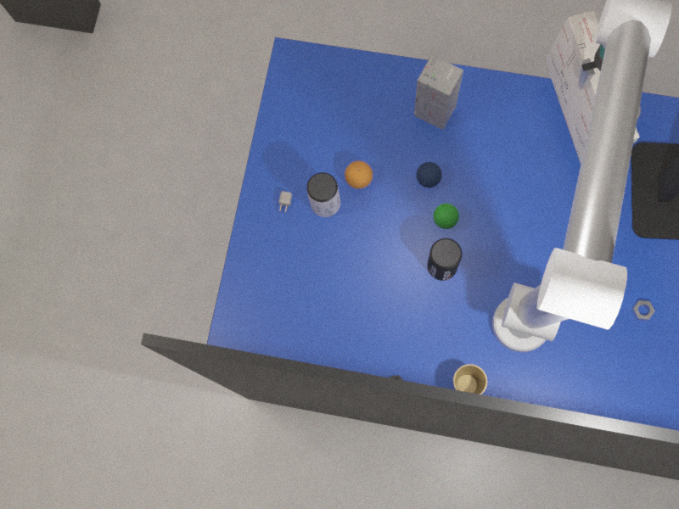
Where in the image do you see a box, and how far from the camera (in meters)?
[437,92], 1.810 meters

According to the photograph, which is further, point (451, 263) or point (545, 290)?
point (451, 263)

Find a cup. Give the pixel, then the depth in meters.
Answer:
[470,379], 1.842 meters

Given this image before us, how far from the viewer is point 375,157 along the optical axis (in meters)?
1.973

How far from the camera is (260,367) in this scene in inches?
57.18

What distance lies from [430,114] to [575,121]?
0.312m

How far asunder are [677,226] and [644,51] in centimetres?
59.4

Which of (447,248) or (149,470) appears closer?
(447,248)

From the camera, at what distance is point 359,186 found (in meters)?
1.919

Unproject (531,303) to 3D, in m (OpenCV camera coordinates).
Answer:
(0.326, 0.083, 1.481)

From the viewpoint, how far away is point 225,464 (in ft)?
8.479

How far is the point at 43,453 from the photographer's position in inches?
103.03

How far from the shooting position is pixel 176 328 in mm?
2688

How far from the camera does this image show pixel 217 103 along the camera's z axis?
2.859 meters

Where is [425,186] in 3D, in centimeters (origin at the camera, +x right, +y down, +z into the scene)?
(18.9, -15.0, 191.9)

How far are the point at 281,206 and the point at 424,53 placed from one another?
1153mm

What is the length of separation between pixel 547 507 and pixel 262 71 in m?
1.622

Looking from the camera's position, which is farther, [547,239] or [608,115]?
[547,239]

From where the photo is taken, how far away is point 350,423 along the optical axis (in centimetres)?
259.5
